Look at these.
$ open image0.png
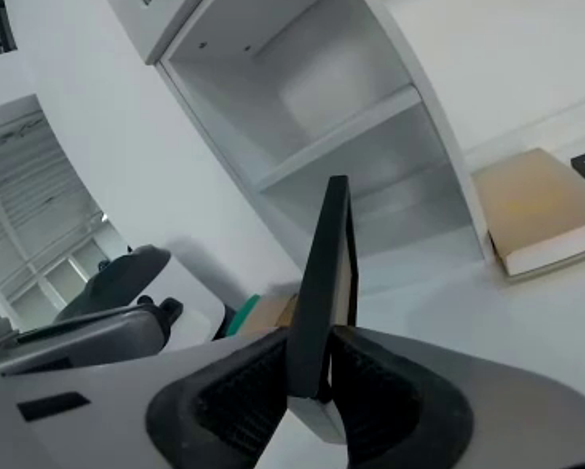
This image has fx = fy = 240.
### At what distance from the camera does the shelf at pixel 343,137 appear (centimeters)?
26.4

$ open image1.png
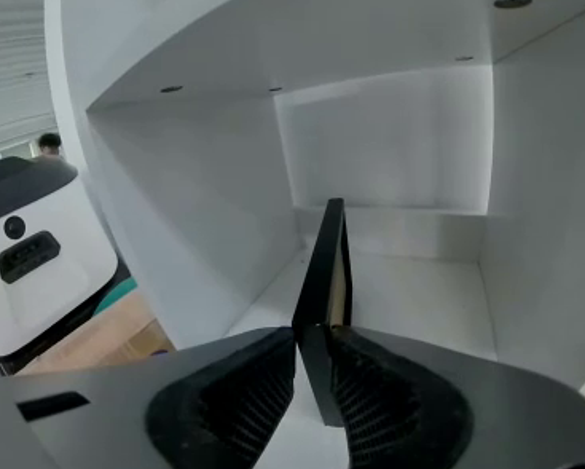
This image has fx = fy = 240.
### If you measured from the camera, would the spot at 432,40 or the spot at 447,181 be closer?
spot at 432,40

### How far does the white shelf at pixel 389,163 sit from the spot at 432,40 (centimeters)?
18.2

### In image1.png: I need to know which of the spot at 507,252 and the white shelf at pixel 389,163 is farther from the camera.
white shelf at pixel 389,163

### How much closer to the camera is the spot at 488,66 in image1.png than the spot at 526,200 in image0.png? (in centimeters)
6.8

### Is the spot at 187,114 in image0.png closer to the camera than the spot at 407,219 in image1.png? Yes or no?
no

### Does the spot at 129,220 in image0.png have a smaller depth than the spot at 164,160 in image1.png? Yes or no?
no

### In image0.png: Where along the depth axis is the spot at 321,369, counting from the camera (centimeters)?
9.1

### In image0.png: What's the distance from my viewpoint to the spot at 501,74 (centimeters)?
28.7

